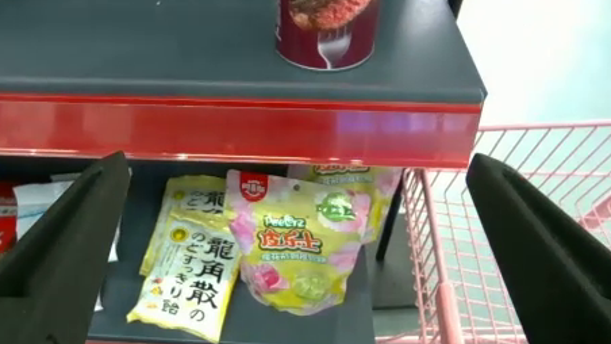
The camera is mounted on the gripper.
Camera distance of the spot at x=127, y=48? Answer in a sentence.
The range from the camera to the spot at x=127, y=48 is 30.1 cm.

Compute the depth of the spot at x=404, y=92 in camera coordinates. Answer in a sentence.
The spot at x=404, y=92 is at a depth of 27.6 cm.

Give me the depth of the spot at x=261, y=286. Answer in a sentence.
The spot at x=261, y=286 is at a depth of 58.5 cm.

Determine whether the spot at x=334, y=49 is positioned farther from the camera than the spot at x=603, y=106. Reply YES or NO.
NO

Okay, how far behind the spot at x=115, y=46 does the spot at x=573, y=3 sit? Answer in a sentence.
Along the optical axis, the spot at x=573, y=3 is offset behind the spot at x=115, y=46 by 224.8 cm.

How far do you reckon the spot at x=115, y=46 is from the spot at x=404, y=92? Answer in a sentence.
The distance from the spot at x=115, y=46 to the spot at x=404, y=92 is 19.9 cm.

